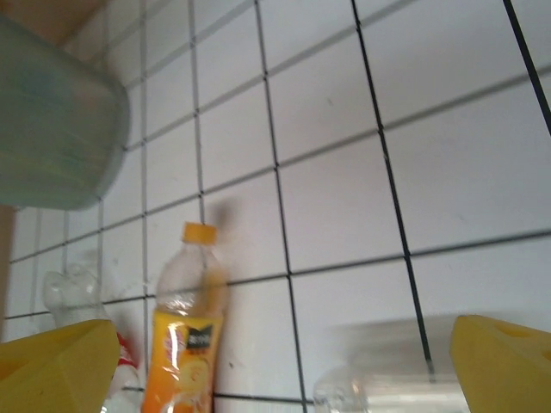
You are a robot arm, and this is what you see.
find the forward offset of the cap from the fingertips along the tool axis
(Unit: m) 0.196 meters.
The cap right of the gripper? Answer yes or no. No.
